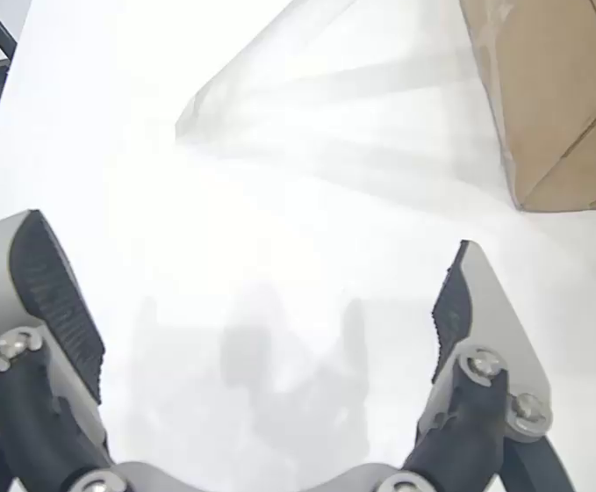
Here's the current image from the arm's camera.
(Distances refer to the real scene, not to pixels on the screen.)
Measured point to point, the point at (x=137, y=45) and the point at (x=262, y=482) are 0.32 meters apart.
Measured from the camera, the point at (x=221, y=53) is 0.31 meters away.
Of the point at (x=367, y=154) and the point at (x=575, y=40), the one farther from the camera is the point at (x=367, y=154).
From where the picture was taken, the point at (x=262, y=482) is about 0.20 meters away.
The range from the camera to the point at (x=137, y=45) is 0.31 meters.
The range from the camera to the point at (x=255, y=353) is 0.23 meters.
